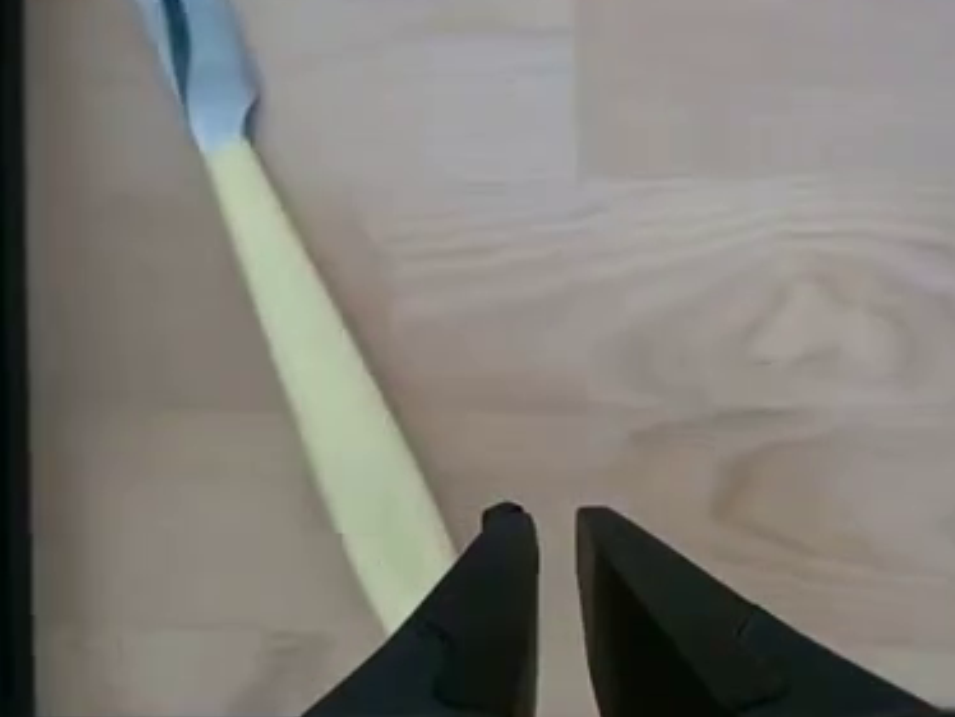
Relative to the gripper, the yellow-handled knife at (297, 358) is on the left.
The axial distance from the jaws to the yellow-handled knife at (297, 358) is 3 inches.
